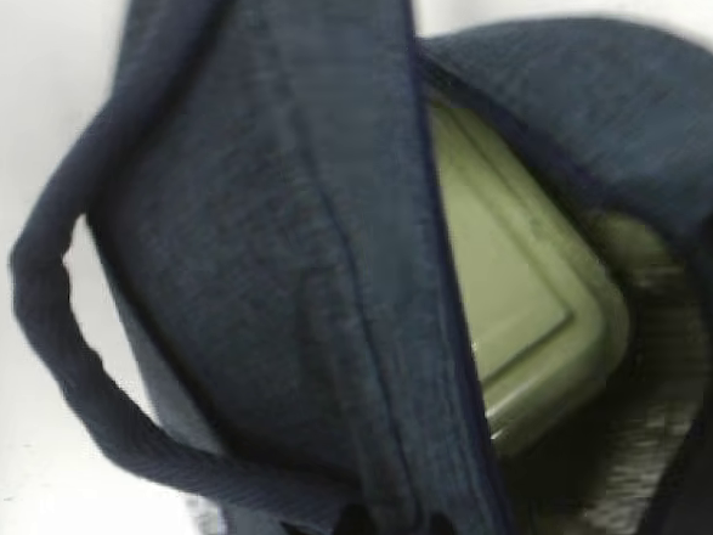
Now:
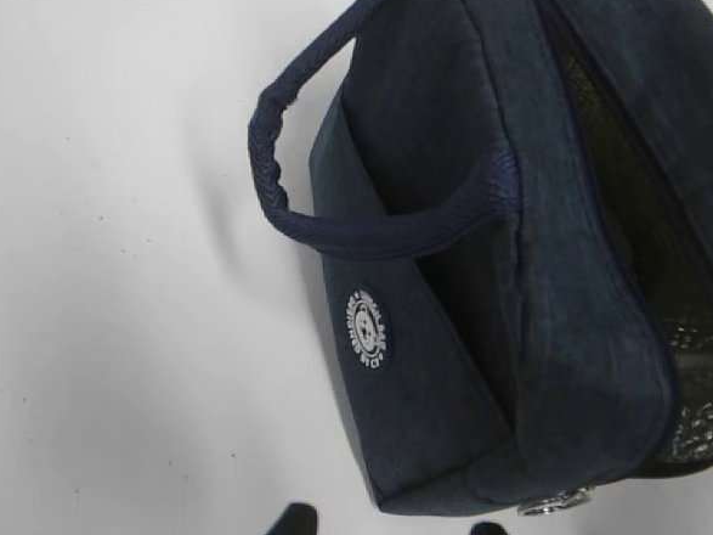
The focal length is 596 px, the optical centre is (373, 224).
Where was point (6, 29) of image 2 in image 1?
out of view
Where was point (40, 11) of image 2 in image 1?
out of view
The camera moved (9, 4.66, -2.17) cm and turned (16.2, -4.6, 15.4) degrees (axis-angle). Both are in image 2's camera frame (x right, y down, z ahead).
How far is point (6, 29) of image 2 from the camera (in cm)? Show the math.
Match in image 1: out of view, so can't triangulate
Depth by eye ≈ 24.5 cm
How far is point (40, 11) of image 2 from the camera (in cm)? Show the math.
Match in image 1: out of view, so can't triangulate
Depth by eye ≈ 25.2 cm
